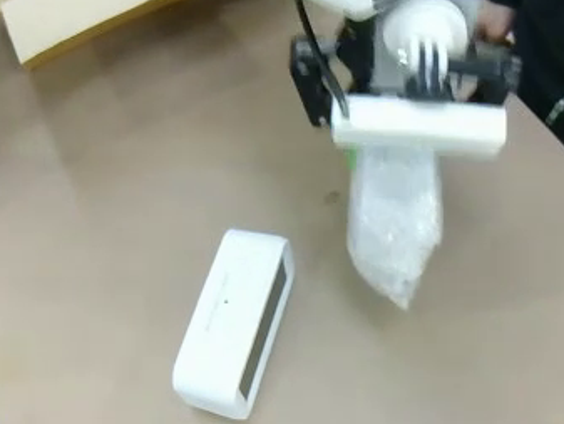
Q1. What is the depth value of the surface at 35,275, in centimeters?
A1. 53 centimeters

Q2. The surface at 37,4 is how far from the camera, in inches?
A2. 23 inches

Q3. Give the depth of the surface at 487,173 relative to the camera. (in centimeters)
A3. 56 centimeters

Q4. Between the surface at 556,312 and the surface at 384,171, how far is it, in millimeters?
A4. 230 millimeters

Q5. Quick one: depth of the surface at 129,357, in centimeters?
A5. 49 centimeters

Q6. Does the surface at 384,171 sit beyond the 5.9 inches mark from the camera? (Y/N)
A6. Y

